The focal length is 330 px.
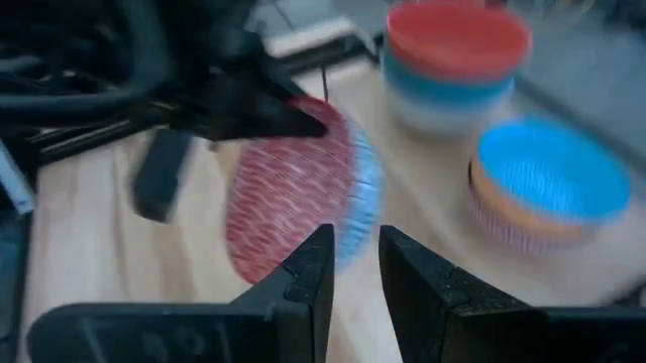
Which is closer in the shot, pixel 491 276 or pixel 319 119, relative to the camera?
pixel 319 119

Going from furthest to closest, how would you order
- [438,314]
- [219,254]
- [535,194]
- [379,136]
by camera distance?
[219,254] → [379,136] → [535,194] → [438,314]

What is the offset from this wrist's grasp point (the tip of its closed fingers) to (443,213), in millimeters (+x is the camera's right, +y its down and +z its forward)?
(115, 14, 240)

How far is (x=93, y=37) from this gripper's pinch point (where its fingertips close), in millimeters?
187

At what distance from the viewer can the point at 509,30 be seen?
350 mm

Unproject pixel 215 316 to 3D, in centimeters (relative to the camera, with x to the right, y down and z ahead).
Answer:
(-1.2, 1.4, 3.5)

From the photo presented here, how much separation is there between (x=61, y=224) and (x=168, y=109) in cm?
56.5

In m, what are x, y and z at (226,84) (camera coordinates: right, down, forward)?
(-0.062, -0.061, 0.202)

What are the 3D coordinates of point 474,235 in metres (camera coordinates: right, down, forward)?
(0.150, 0.053, 0.328)

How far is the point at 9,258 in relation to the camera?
571mm

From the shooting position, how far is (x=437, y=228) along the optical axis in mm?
340

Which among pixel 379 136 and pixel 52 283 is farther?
pixel 52 283

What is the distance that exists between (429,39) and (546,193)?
0.818 feet

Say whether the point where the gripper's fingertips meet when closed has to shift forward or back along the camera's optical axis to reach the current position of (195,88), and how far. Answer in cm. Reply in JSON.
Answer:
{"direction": "forward", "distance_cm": 8.5}

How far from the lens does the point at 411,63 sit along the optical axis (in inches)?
13.44

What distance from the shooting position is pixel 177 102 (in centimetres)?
19.1

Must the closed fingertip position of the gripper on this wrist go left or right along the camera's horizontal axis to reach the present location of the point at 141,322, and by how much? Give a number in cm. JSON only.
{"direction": "left", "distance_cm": 3.0}

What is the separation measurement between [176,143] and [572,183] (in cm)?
31.3

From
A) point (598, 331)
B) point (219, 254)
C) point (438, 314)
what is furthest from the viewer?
point (219, 254)

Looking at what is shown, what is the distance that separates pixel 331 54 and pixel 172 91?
64.4 centimetres

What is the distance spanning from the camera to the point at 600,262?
0.957 feet

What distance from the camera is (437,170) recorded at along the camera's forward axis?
382 millimetres

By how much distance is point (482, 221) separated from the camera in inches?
13.05

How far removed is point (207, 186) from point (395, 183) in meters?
0.368

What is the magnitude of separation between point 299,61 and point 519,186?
24.24 inches

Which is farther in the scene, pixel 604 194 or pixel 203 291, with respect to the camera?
pixel 203 291

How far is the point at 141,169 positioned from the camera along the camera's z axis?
168 mm
